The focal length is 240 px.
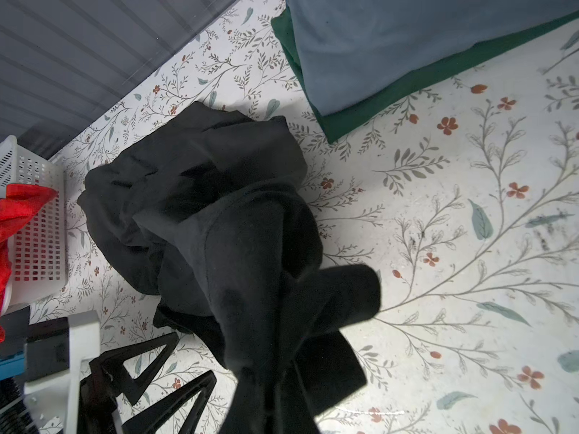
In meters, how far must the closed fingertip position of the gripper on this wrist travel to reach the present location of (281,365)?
0.020

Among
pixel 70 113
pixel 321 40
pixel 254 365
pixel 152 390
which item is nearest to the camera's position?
pixel 254 365

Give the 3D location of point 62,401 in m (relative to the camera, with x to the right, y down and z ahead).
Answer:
(-0.176, 0.134, 0.178)

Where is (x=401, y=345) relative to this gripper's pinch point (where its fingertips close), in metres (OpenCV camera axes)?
(0.114, 0.067, 0.151)

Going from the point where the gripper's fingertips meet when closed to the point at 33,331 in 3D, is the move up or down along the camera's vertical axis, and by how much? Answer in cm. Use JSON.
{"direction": "down", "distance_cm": 3.1}

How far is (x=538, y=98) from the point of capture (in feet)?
0.746

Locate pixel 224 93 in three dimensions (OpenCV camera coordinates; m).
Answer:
(-0.104, -0.185, 0.378)

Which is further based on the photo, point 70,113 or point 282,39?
point 70,113

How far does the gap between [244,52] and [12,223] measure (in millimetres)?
487

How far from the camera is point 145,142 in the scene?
422 mm

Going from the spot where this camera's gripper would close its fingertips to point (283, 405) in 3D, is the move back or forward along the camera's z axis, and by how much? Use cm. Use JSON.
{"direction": "back", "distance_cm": 3.2}

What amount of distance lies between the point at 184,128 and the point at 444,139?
0.359 meters

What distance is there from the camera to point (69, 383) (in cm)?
17.5

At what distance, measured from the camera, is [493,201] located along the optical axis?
0.231m

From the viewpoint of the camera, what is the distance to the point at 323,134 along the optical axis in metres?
0.304

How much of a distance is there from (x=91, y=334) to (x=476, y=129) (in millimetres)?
375

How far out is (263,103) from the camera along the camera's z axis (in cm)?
34.5

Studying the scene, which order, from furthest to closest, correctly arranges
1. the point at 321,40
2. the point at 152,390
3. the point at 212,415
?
1. the point at 152,390
2. the point at 212,415
3. the point at 321,40

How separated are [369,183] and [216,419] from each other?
1.105 ft

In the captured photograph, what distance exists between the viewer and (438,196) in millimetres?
248

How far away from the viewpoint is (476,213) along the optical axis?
0.772 ft

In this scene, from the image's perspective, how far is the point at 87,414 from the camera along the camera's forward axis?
20.0 cm

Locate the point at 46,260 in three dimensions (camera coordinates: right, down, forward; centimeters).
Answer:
(-49.7, 8.3, 46.1)

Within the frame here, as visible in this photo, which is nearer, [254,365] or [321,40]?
[254,365]

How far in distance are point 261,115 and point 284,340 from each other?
315 mm

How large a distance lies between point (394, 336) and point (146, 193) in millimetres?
376

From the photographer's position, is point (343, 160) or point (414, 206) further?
point (343, 160)
